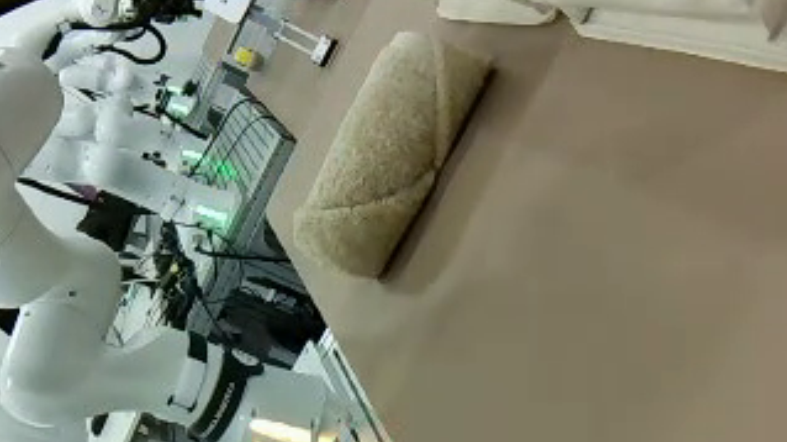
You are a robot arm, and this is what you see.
the beige towel near (393, 144) length:
20 centimeters
the beige towel near (393, 144) width across:
9 centimeters
the beige towel near (393, 144) depth value:
71 centimeters
